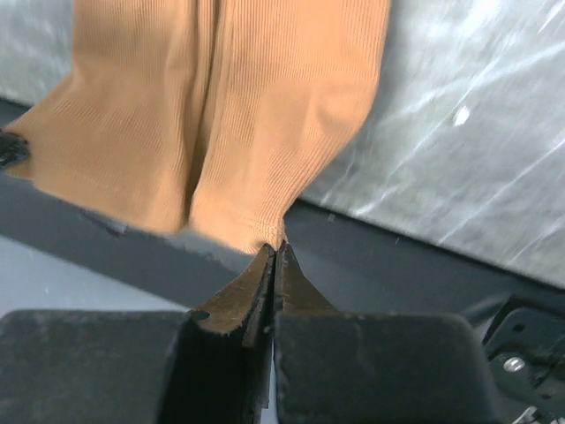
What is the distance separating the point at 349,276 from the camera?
23.0 cm

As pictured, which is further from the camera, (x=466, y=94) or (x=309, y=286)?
(x=466, y=94)

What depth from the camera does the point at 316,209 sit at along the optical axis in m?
0.22

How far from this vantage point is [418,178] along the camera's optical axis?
0.20 meters

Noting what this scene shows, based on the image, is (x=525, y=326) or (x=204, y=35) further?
(x=525, y=326)

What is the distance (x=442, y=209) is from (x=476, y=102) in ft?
0.20

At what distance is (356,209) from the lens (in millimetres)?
213

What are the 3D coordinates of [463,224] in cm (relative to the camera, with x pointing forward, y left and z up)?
(20.1, -10.1, -0.8)

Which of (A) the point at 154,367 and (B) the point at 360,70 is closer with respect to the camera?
(A) the point at 154,367

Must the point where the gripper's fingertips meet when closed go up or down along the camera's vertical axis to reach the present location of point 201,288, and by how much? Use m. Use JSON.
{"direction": "down", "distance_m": 0.041}

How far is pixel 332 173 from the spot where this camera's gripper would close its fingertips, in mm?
78

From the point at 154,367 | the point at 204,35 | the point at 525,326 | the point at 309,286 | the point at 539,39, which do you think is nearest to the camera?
the point at 154,367

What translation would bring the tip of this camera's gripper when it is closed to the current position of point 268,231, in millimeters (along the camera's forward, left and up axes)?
(2, 4, 9)

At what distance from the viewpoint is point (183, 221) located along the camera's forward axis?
216 millimetres

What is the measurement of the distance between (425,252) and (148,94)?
191 millimetres

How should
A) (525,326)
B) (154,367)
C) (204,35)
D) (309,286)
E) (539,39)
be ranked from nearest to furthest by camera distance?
(154,367) < (309,286) < (539,39) < (204,35) < (525,326)

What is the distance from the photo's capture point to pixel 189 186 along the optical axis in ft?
0.70

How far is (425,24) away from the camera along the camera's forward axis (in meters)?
0.17

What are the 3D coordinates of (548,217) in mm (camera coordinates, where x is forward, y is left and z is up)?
(188, -142, -4)

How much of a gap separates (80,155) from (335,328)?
20.7cm

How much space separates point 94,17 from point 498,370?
33.1 cm

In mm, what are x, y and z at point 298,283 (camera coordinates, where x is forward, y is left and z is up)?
(98, -3, -21)

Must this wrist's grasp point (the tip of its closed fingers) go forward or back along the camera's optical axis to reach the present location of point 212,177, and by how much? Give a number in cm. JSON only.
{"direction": "forward", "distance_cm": 5.6}

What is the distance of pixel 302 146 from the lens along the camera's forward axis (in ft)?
0.56

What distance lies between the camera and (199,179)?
0.684ft

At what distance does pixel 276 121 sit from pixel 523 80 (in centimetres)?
12.3

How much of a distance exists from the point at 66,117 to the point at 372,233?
191 millimetres
